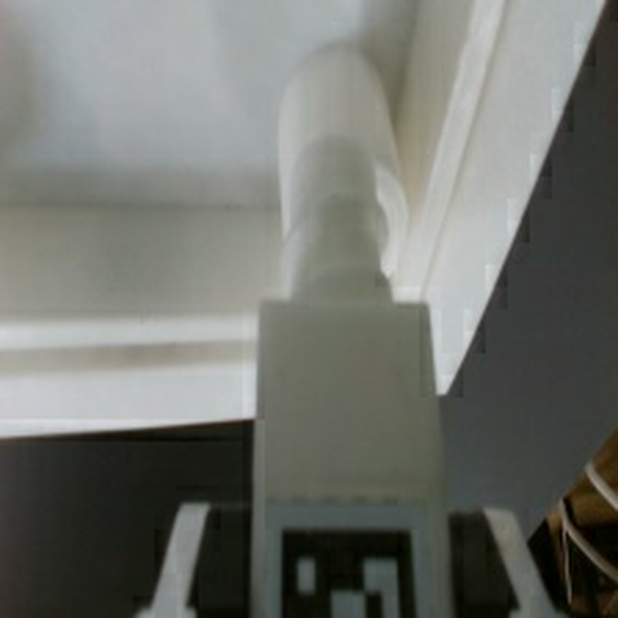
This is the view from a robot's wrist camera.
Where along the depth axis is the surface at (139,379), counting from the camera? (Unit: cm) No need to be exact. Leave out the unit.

12

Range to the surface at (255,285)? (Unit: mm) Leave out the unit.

120

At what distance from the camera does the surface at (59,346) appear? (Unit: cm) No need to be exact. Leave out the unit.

11

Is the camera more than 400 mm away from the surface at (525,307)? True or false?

False.

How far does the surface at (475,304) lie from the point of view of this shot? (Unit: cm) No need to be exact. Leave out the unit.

13

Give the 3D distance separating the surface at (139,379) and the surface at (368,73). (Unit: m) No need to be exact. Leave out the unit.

0.08

